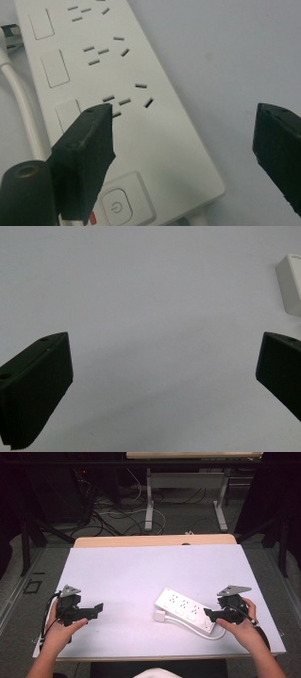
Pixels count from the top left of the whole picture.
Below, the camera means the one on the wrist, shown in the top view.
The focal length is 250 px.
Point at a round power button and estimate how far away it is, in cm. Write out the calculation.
Location: (116, 208)
Endpoints: (111, 190), (122, 223)
Apparent span = √((122 - 111)² + (223 - 190)²) = 35 px
Actual span ≈ 1.9 cm
Depth = focal length × actual span / apparent span = 250 × 1.9 / 35 = 13.6 cm
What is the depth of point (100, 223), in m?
0.13
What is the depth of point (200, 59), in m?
0.21
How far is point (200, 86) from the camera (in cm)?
19.8
